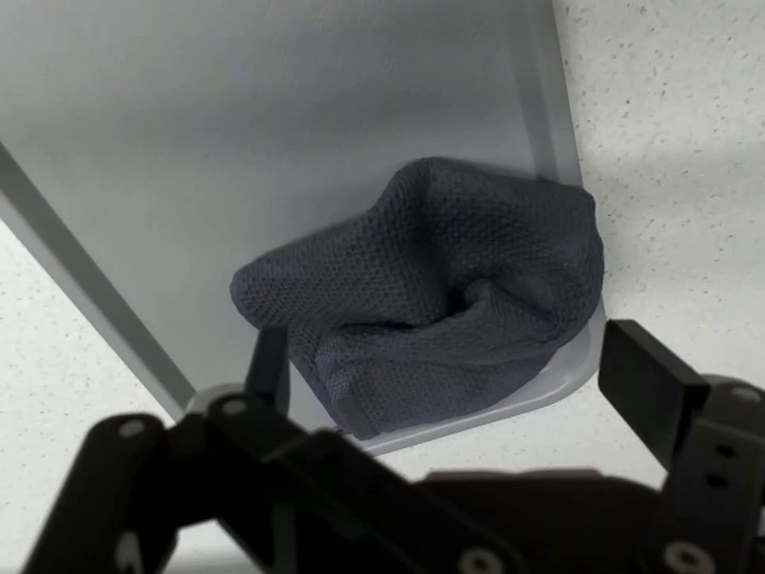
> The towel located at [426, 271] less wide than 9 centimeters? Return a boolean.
false
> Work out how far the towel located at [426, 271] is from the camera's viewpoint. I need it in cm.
34.0
